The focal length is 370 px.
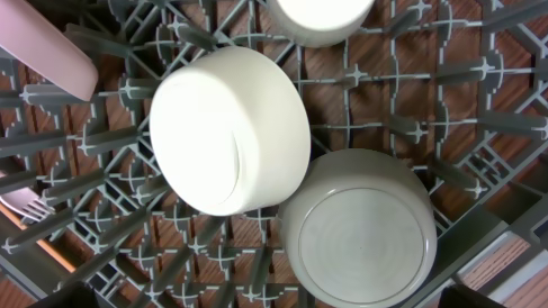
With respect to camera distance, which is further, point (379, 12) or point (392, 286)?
point (379, 12)

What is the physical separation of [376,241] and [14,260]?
0.32 metres

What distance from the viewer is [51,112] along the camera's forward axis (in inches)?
12.77

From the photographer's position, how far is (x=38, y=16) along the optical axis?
182 mm

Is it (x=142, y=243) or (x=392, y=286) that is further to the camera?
(x=142, y=243)

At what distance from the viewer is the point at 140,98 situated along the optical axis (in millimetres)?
301

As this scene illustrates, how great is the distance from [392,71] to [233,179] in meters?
0.17

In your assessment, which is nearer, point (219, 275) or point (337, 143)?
point (337, 143)

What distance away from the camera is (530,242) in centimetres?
23.8

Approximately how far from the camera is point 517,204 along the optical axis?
0.28 m

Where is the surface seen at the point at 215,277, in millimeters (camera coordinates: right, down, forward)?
(-57, 121, 351)

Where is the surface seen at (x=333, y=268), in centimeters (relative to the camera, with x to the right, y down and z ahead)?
(4.0, 7.8, 24.5)

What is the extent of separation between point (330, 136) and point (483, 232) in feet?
0.46

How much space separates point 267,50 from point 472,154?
0.19 m

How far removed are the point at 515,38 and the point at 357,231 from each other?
0.20 meters

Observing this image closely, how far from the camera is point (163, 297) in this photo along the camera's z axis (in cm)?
35.4

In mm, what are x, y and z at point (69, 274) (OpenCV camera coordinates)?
(-198, 117, 342)

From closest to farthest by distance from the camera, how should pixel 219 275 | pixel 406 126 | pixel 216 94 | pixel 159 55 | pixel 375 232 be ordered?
pixel 216 94, pixel 375 232, pixel 406 126, pixel 159 55, pixel 219 275

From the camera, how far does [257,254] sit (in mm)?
329

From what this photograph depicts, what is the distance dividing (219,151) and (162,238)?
168mm

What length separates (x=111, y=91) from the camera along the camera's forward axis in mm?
324

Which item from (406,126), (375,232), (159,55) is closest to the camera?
(375,232)

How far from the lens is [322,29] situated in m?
0.20
